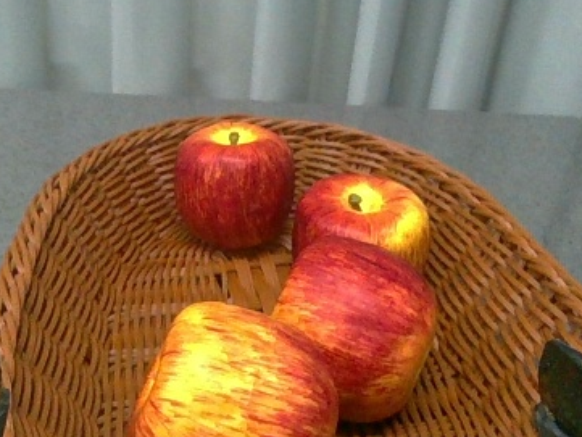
Tell me the distance from the viewpoint to the spot at (552, 308). (Unit: cm) Leave out the unit.

28.3

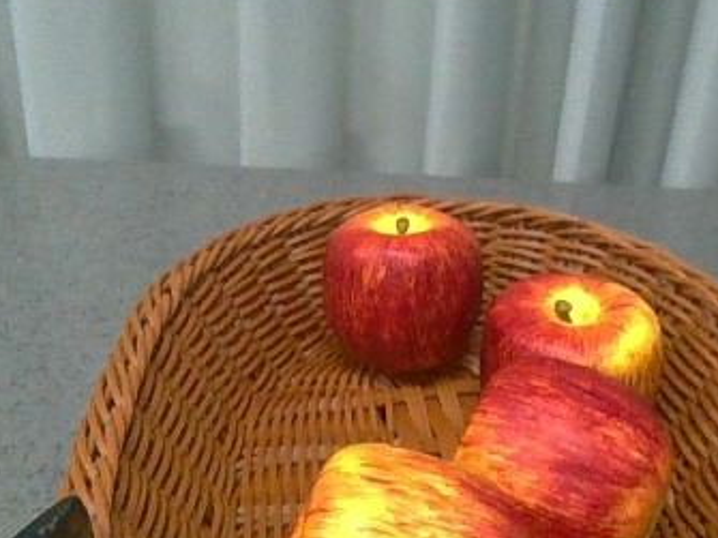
Tell me the distance from the viewpoint to the spot at (704, 470). (Unit: cm) Leave out the unit.

30.5

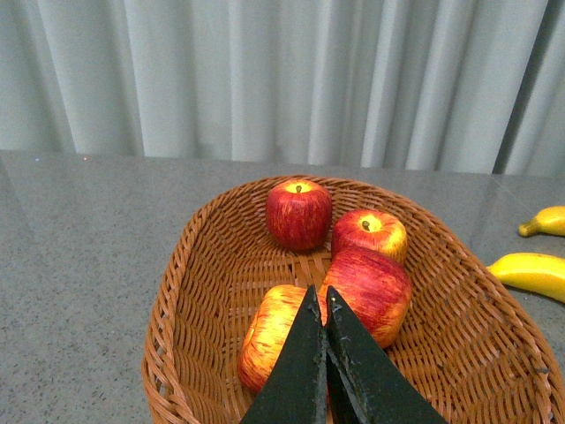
Tell me the distance from the viewpoint to the spot at (549, 158). (Unit: cm) Leave out the unit.

64.4

